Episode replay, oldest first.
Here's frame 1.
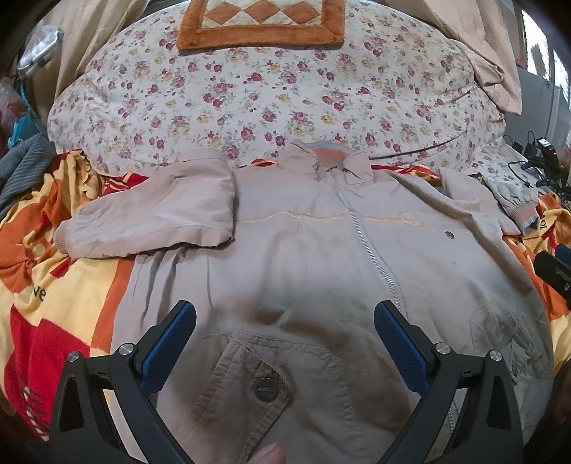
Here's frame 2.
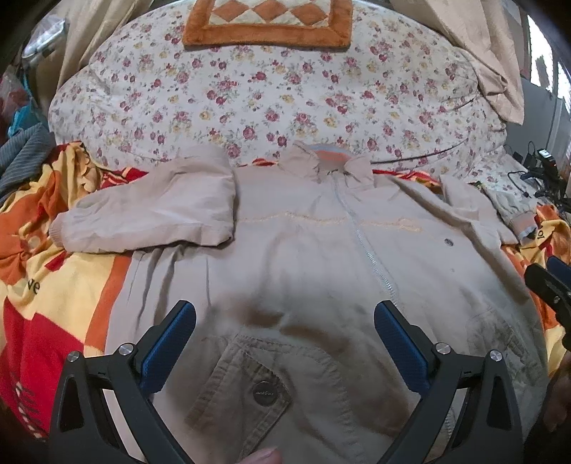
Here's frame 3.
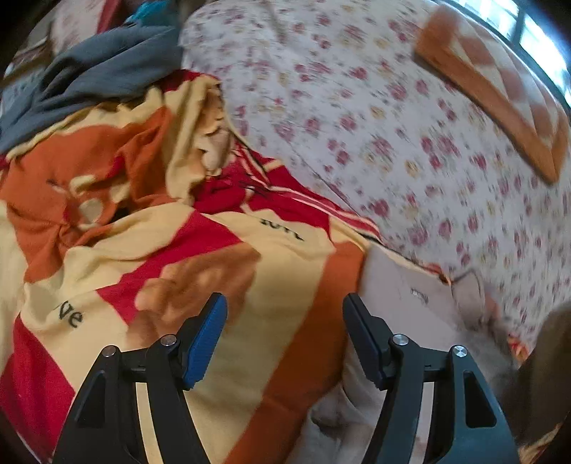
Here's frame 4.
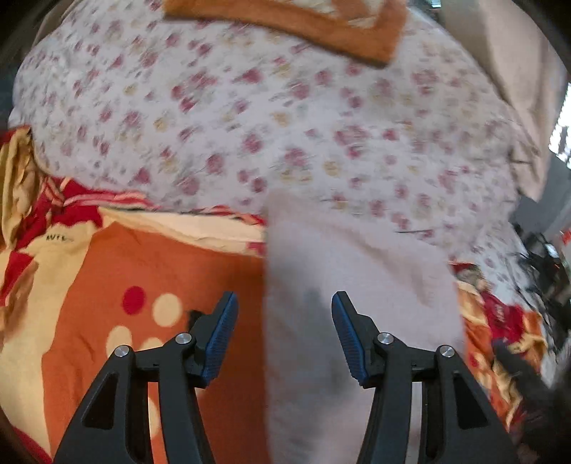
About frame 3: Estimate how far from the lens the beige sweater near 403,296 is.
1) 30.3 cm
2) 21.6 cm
2

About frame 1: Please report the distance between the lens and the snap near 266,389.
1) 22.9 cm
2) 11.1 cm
2

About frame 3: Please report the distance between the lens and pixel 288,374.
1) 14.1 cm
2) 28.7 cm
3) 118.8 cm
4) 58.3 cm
1

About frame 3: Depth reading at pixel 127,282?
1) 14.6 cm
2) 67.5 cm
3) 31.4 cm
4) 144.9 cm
1

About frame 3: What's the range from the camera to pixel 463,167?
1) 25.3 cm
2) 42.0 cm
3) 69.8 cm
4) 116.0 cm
1

